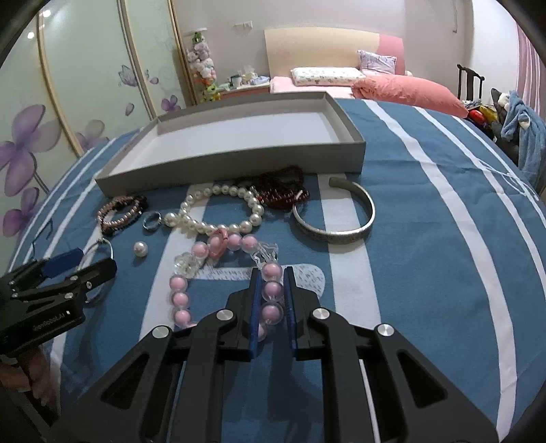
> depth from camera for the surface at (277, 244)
roughly 14.9 centimeters
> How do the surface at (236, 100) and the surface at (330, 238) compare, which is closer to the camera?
the surface at (330, 238)
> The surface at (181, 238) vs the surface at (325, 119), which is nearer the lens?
the surface at (181, 238)
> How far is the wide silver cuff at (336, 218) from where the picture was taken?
roughly 15.8 centimeters
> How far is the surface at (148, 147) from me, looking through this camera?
roughly 30.7 centimeters
